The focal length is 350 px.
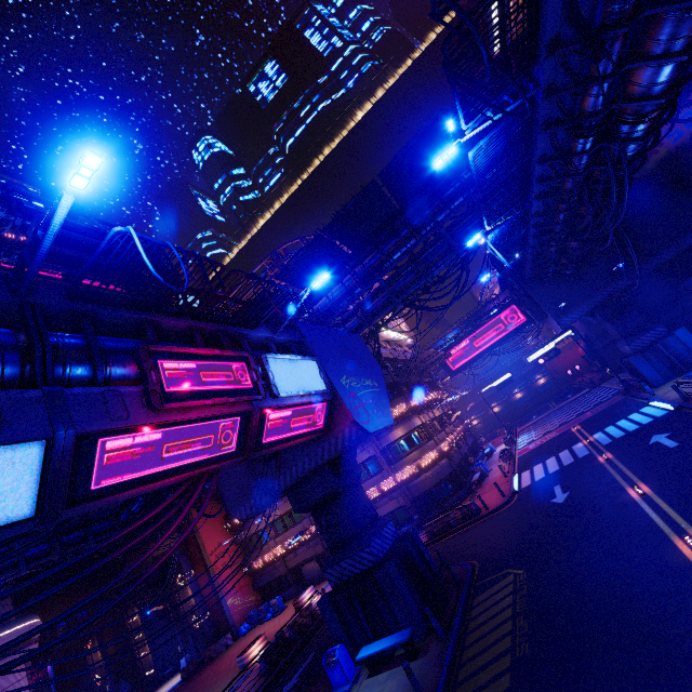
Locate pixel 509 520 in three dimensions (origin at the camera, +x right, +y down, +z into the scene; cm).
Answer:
(920, 981, 1944)

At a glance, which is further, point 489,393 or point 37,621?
point 489,393

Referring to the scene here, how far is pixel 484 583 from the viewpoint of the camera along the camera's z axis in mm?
14602

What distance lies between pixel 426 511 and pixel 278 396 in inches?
910

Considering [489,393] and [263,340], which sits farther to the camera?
[489,393]

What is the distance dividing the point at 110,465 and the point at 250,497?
42.0ft

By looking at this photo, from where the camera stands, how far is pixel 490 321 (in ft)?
161

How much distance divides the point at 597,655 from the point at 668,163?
34295 millimetres

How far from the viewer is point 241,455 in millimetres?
10258

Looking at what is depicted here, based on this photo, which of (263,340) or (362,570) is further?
(362,570)

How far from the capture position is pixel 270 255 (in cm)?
3039

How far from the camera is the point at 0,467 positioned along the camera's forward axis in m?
5.44

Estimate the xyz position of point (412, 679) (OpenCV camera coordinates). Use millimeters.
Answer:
(1907, 9565, 9922)

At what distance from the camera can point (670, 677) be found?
6.84m

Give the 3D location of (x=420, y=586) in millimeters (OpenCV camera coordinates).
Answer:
(3162, 10272, 14773)

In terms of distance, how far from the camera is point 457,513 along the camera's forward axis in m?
26.5

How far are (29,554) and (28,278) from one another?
14313 millimetres

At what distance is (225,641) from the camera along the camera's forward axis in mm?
30516

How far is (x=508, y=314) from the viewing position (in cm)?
4838

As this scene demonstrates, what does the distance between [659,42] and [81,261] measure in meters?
15.3

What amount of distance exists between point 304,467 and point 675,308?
30463mm

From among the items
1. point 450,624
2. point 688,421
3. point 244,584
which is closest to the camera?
point 450,624

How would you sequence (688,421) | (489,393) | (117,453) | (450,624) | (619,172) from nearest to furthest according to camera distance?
(117,453) → (450,624) → (619,172) → (688,421) → (489,393)
